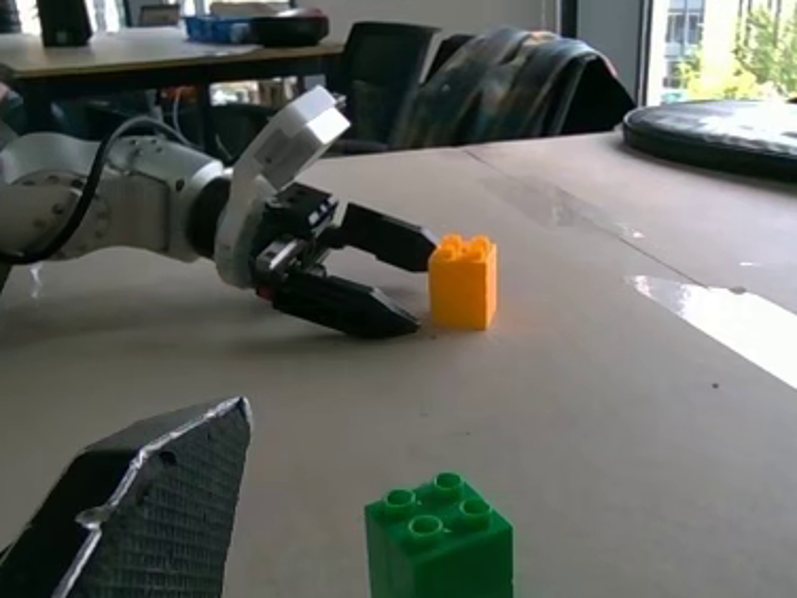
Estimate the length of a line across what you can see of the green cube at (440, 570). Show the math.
True size ≈ 4.1 cm
Endpoints: (370, 575), (512, 565)
Size in the image = sqrt((512 - 370)^2 + (575 - 565)^2) = 142 px
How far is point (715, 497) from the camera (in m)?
0.29
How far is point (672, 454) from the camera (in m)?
0.31
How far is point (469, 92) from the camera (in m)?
0.98
